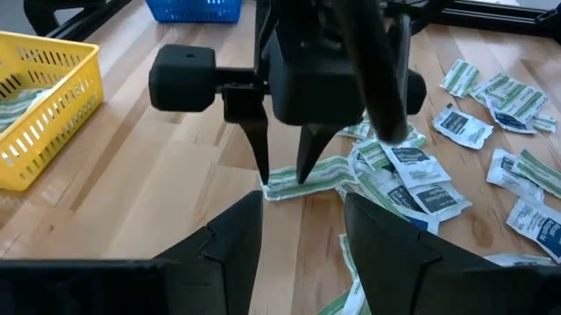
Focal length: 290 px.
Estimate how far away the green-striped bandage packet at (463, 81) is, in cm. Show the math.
Actual size ~ 3.7 cm
Edge pixels: (450, 71), (472, 87)
Apparent size = sqrt((472 - 450)**2 + (87 - 71)**2) = 27 px
Depth = focal length * actual size / apparent size = 290 * 3.7 / 27 = 39.7 cm
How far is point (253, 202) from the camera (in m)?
0.093
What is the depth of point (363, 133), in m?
0.302
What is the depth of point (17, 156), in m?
0.213
